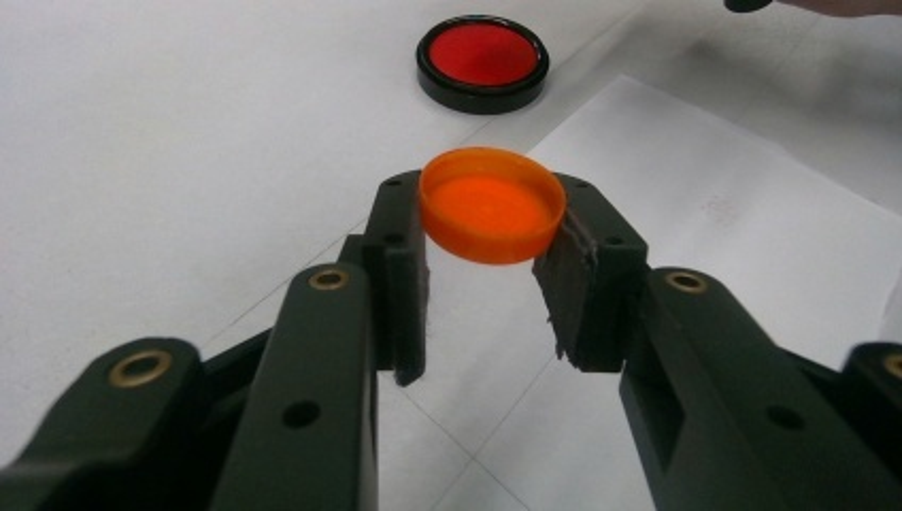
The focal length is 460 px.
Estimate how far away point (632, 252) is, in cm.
8.4
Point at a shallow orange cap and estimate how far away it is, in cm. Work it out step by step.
Location: (494, 218)
Opposite edges: (422, 206), (566, 206)
Apparent size = 566 − 422 = 144 px
Actual size ≈ 3.2 cm
Distance = focal length × actual size / apparent size = 460 × 3.2 / 144 = 10.2 cm
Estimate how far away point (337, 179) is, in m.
0.204
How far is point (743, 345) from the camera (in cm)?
6.5
